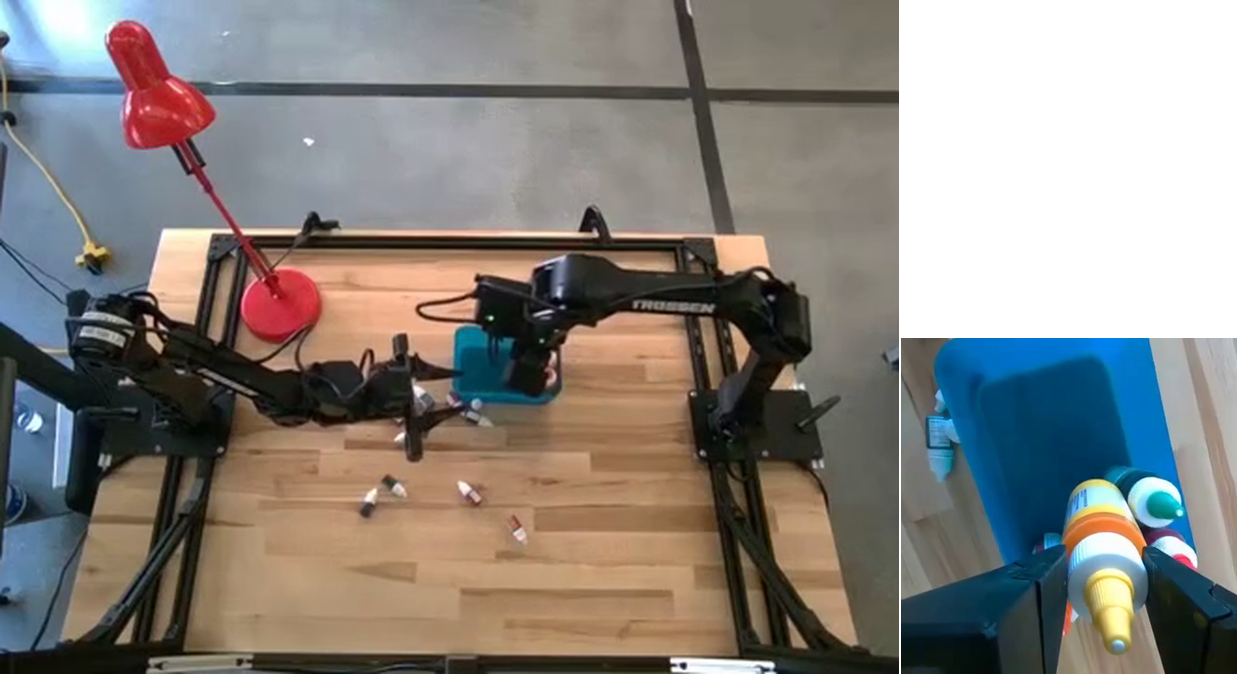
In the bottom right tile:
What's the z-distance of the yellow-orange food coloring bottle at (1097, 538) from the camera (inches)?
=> Roughly 3.9 in from the viewpoint.
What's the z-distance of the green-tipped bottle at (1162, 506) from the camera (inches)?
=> Roughly 5.7 in from the viewpoint.
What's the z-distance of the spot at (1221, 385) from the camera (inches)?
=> Roughly 9.6 in from the viewpoint.
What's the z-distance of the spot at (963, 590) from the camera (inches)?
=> Roughly 2.4 in from the viewpoint.
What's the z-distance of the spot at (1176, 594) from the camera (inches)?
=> Roughly 2.8 in from the viewpoint.
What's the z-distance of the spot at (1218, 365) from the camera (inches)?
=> Roughly 9.5 in from the viewpoint.
